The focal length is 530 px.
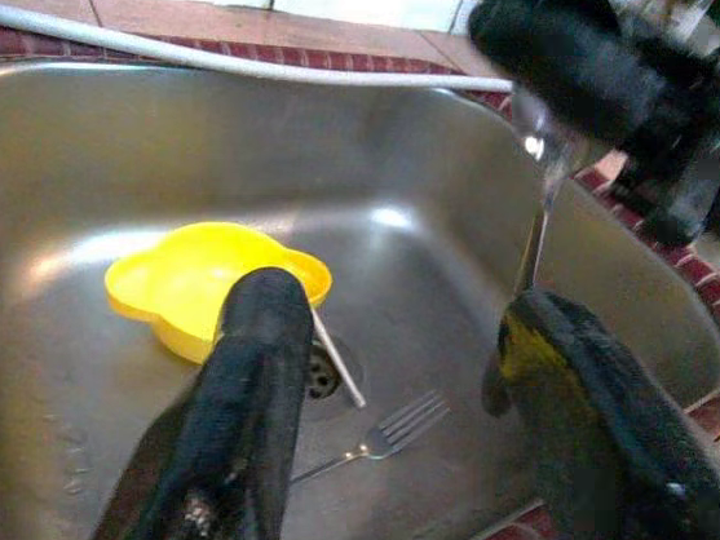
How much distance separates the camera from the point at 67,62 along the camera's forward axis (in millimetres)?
294

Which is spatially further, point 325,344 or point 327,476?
point 325,344

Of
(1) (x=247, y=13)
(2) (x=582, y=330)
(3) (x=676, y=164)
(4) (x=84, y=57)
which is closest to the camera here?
(2) (x=582, y=330)

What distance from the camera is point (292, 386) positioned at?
0.078 m

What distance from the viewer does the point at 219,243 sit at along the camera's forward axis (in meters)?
0.367

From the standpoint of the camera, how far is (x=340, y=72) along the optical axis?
38.4 centimetres

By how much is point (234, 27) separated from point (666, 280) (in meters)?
0.357

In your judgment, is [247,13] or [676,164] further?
[247,13]

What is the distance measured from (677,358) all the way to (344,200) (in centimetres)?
29.6

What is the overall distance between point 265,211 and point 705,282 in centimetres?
33.3

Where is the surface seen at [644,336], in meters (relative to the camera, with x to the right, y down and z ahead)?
(0.206, 0.048, 0.366)

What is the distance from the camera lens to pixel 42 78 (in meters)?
0.287

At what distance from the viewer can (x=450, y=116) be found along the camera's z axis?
451 mm

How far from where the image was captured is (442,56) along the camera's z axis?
474 millimetres

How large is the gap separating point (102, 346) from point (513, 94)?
296mm

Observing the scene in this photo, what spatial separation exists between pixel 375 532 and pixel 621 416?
29.5cm

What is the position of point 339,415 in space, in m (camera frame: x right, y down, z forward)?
(-0.015, 0.104, 0.366)

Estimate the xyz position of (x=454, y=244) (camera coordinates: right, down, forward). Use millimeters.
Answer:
(92, -24, 502)

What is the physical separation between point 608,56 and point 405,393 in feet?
0.992

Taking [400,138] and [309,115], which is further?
[400,138]

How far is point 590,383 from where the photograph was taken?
0.226ft

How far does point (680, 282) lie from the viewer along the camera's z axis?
0.348 m

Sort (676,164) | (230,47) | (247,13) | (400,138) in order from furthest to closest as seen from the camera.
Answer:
(400,138) > (247,13) > (230,47) > (676,164)
